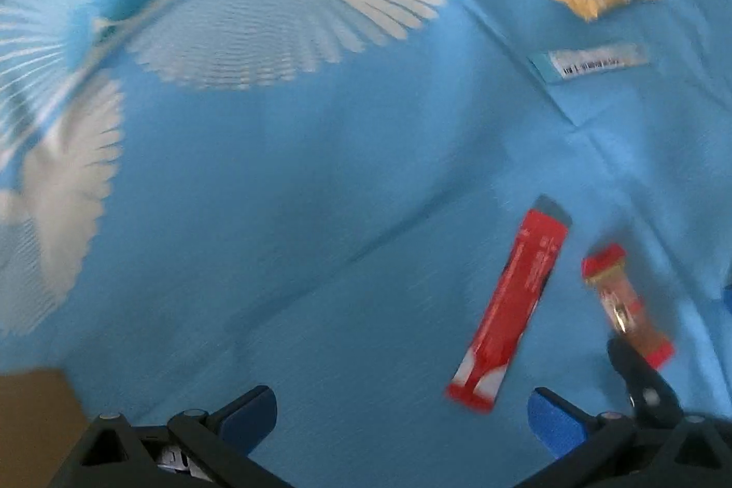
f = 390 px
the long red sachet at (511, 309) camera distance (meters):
0.186
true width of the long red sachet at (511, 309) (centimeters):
2.2
